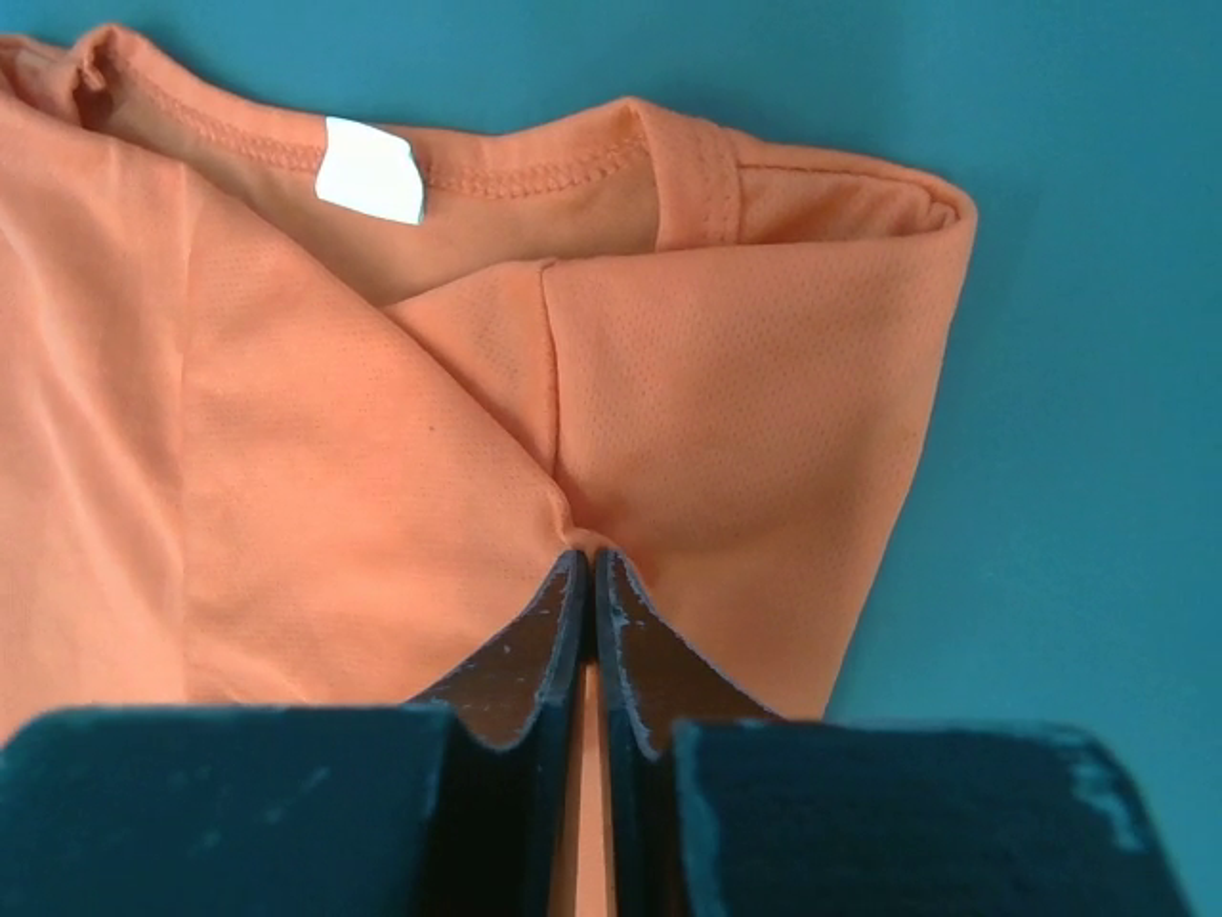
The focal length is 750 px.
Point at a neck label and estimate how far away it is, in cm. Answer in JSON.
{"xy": [371, 169], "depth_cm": 15.5}
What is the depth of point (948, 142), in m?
0.129
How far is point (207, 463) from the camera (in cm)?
17.9
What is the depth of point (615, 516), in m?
0.147
